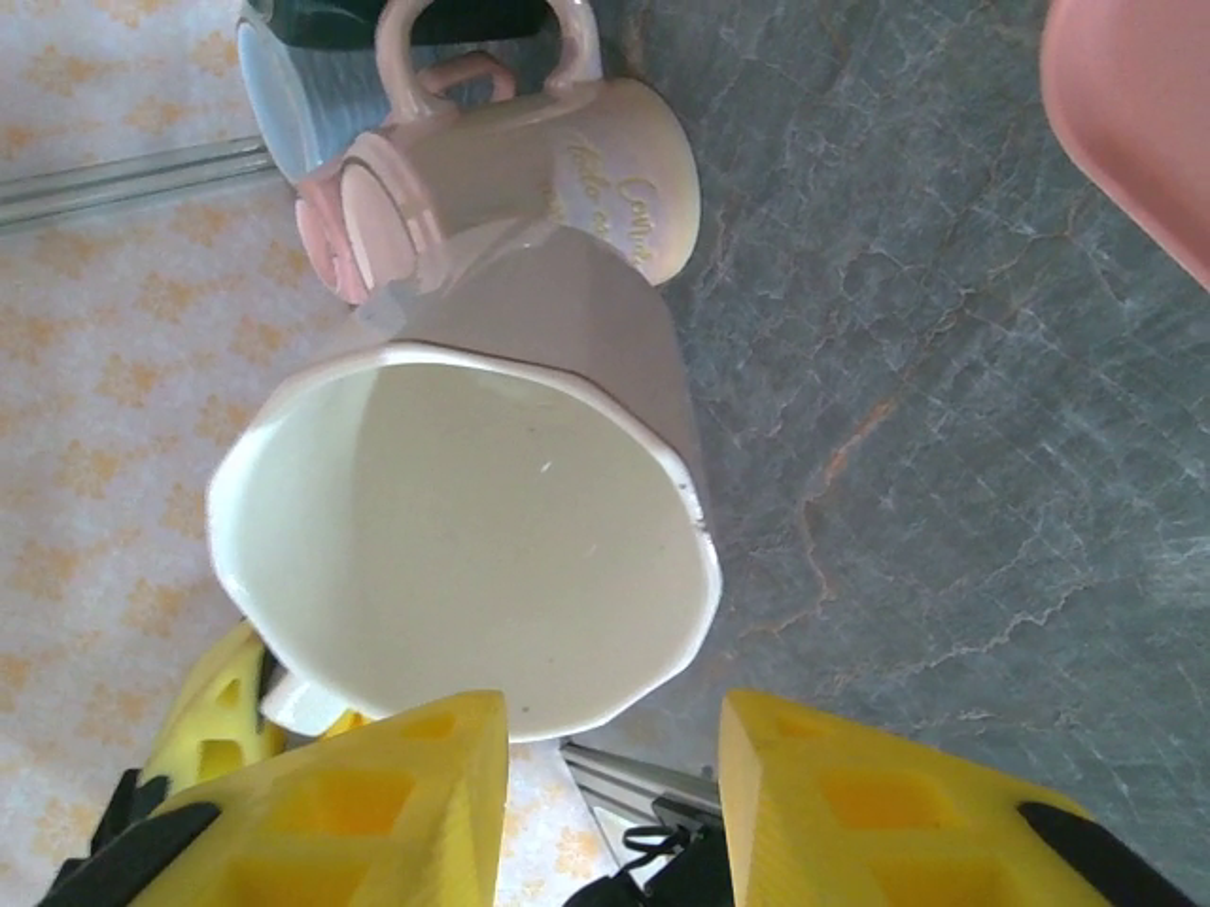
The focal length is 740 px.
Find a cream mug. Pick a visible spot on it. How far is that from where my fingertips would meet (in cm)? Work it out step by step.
Where the fingertips would meet: pixel (615, 725), depth ≈ 9.3 cm
Cream mug: pixel (590, 152), depth ≈ 26.3 cm
Forward = object depth - fingertip depth = 26.3 - 9.3 = 17.0 cm
Right of the fingertips ≈ -0.8 cm
Down from the fingertips ≈ -14.0 cm
Distance = √(forward² + right² + down²) = √(17.0² + (-0.8)² + (-14.0)²) = 22.0 cm
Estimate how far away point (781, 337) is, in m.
0.287
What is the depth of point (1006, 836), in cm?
5.9
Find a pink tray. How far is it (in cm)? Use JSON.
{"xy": [1123, 61], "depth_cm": 16.1}
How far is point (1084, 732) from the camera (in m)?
0.246
